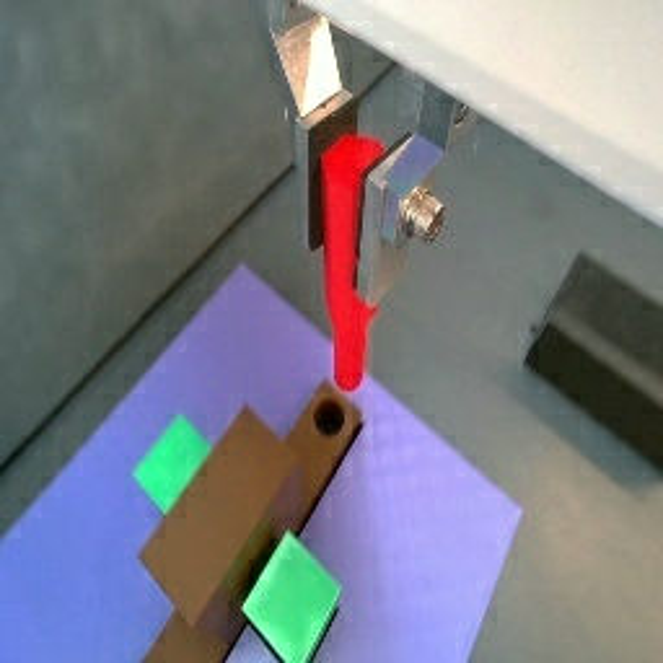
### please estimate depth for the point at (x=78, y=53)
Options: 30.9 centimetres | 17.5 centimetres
30.9 centimetres

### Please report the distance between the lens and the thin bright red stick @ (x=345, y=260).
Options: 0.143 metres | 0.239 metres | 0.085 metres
0.143 metres

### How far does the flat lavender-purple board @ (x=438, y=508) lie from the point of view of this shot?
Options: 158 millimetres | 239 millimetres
239 millimetres

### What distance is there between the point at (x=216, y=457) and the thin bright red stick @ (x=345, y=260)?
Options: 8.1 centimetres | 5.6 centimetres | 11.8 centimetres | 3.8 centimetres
8.1 centimetres

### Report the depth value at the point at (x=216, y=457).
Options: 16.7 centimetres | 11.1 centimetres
16.7 centimetres

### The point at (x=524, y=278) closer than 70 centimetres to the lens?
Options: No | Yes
Yes

